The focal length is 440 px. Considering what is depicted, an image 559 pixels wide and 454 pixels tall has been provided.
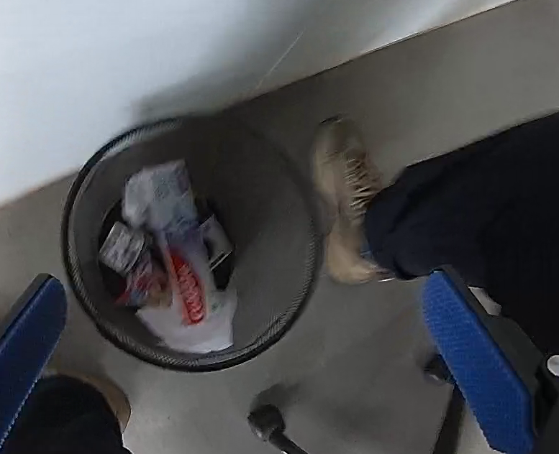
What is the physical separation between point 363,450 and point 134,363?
1.512 ft

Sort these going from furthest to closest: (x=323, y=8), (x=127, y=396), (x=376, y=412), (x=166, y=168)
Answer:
(x=376, y=412) → (x=127, y=396) → (x=166, y=168) → (x=323, y=8)

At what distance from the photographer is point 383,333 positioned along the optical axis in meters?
0.801

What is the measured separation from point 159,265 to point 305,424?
0.401 m

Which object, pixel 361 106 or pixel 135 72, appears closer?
pixel 135 72

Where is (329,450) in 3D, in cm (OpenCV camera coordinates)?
(9.8, 41.8, 74.8)

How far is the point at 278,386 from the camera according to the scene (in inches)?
28.53

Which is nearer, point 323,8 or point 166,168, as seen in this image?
point 323,8

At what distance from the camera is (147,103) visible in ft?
1.620

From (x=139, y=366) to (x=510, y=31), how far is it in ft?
3.915

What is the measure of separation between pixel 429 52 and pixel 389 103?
19.0 centimetres

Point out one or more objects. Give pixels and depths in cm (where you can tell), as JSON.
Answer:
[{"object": "black wire-mesh trash bin", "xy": [280, 266]}, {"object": "blister pack", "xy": [119, 245], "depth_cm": 56.7}]

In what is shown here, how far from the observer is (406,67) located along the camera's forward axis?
86.4 cm

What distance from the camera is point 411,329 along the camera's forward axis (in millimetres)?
823

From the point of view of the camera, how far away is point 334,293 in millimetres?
772

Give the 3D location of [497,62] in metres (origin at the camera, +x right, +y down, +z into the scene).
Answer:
(0.570, -0.396, 0.983)

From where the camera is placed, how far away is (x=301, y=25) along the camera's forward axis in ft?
1.540

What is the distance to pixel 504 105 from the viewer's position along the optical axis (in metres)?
0.971
